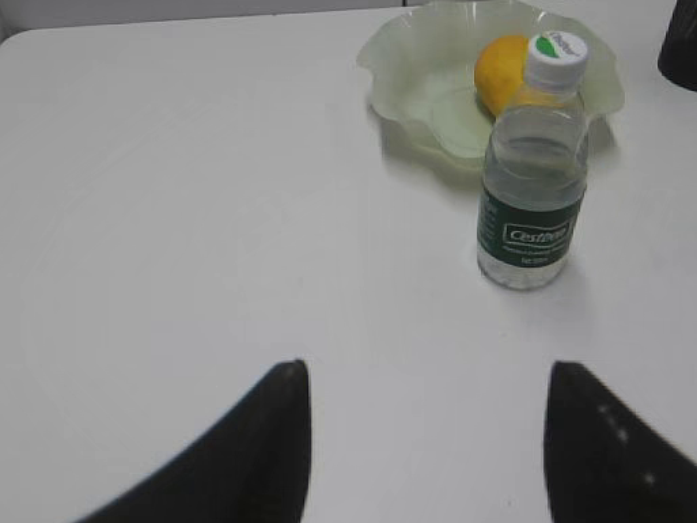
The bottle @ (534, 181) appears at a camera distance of 37.7 cm.
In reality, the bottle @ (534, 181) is 5.7 cm wide.
